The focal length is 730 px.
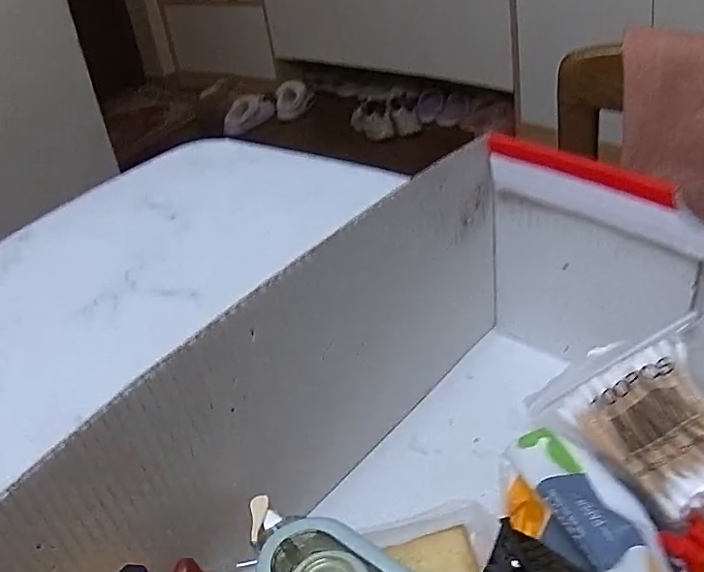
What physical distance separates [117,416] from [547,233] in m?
0.198

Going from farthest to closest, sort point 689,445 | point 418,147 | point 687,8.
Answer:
point 418,147 → point 687,8 → point 689,445

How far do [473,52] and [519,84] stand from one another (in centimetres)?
17.0

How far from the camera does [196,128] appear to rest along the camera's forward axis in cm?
257.4

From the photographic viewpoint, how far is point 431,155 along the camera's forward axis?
2236mm

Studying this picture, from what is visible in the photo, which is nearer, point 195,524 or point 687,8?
point 195,524

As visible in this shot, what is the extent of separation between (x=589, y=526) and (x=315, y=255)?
125 millimetres

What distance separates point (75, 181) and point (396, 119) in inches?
50.58

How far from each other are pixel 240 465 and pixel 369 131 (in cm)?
219.4

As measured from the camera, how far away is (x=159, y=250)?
0.477 metres

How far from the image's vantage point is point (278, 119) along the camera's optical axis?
2588 millimetres

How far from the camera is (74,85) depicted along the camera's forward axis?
124.2cm

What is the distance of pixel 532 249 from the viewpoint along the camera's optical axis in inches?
12.63

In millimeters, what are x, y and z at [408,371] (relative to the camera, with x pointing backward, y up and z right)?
(-313, -37, 25)

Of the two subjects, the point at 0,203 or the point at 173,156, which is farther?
the point at 0,203

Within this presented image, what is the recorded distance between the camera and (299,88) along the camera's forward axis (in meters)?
2.585

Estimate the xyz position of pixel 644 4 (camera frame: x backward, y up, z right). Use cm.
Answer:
(-166.9, 74.6, 74.4)

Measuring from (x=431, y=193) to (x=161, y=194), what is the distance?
31.3 centimetres

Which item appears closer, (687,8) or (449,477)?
(449,477)

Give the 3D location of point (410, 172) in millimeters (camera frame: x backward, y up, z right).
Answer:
(-2174, 345, 176)

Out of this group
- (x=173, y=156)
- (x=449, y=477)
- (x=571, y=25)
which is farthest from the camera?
(x=571, y=25)

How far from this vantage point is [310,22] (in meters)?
2.456

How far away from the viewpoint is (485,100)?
2.254 m
